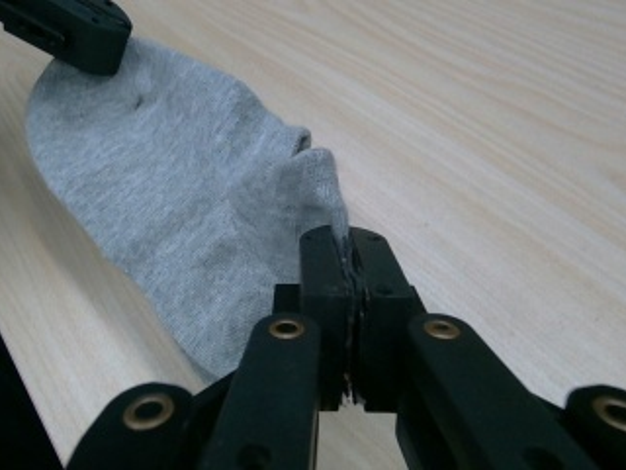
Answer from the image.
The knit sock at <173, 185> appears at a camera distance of 16.0 centimeters.
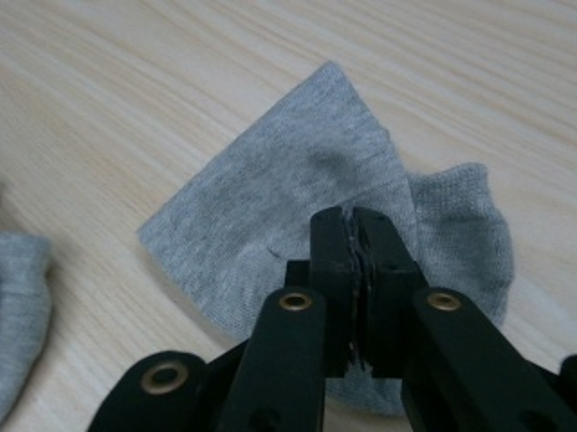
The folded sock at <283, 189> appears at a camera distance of 10.2 centimeters.
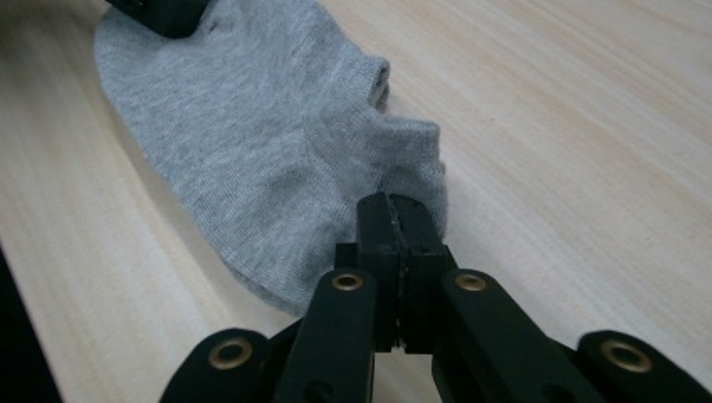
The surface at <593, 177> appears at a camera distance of 12.3 centimeters.
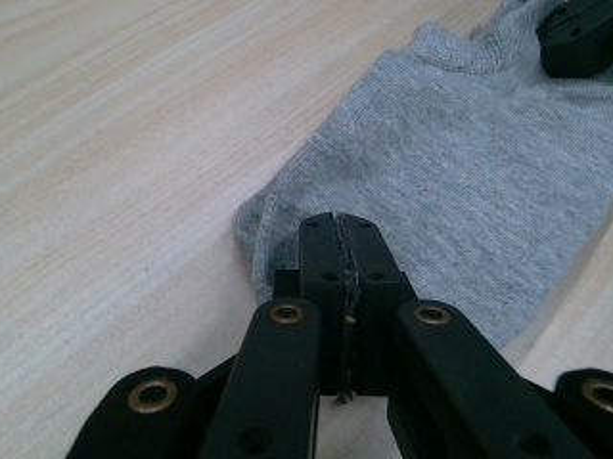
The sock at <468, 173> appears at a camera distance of 12.4 centimeters.
